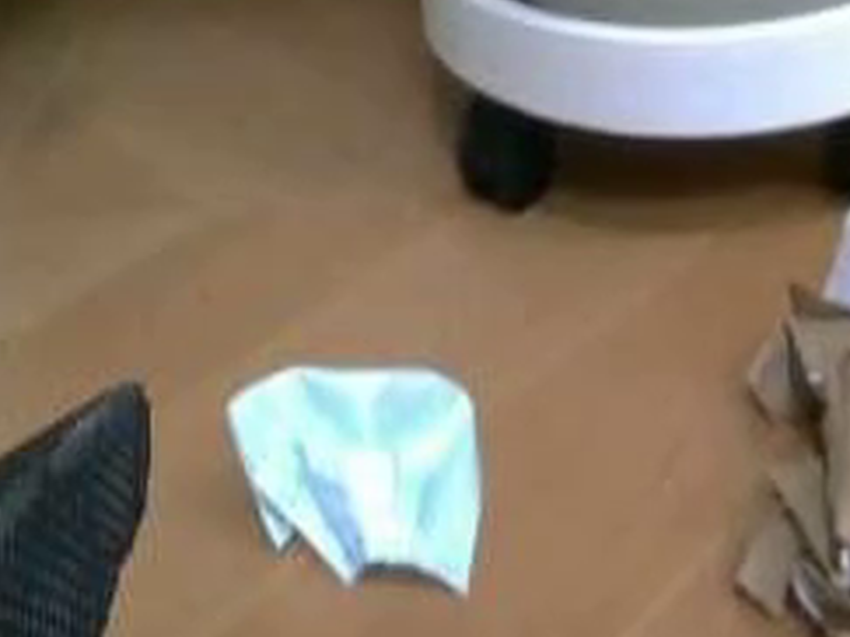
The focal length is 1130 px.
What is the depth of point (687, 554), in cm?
52.1
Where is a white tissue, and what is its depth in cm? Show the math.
Location: (358, 456)
Edges: (250, 481), (477, 481)
Apparent size = 477 - 250 = 227 px
Real size ≈ 10.9 cm
Depth = focal length * real size / apparent size = 1130 * 10.9 / 227 = 54.3 cm
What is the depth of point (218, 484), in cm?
59.0
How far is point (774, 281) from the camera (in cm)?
65.7
